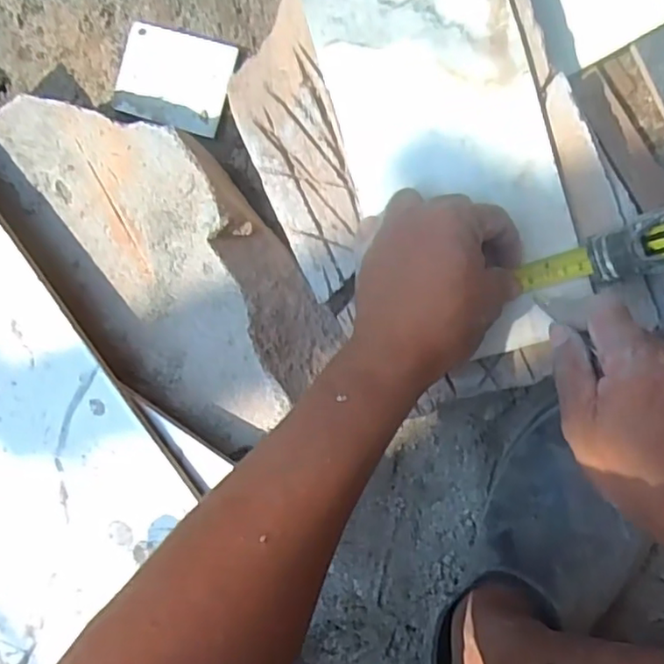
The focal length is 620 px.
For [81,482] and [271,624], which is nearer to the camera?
[271,624]

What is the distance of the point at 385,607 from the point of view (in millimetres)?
501

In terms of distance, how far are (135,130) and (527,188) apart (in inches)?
10.31

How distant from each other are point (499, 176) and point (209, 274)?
0.20 meters

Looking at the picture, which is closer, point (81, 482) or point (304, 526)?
point (304, 526)

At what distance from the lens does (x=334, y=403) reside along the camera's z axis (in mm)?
274

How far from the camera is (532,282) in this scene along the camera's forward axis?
382 millimetres

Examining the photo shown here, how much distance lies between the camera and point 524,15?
14.99 inches

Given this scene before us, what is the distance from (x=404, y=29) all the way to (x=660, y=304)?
0.760ft

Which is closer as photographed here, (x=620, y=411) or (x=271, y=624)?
(x=271, y=624)

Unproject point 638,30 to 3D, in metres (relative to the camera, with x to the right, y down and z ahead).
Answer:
(0.206, -0.203, 0.418)

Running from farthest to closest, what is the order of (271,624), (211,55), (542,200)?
(211,55) → (542,200) → (271,624)

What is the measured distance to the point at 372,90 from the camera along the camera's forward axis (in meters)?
0.39

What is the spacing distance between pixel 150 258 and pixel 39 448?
0.495 feet

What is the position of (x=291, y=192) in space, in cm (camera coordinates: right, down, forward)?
(-2.7, -9.2, 40.7)

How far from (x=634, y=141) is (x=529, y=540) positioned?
0.28 metres

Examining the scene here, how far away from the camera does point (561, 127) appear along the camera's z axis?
1.245ft

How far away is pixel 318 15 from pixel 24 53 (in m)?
0.29

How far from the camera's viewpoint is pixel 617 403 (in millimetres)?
306

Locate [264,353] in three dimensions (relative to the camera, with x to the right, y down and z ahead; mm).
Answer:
(-46, 15, 422)

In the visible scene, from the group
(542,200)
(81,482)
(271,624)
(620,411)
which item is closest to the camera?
(271,624)

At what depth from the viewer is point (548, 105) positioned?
38.1cm

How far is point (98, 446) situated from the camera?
0.41 metres
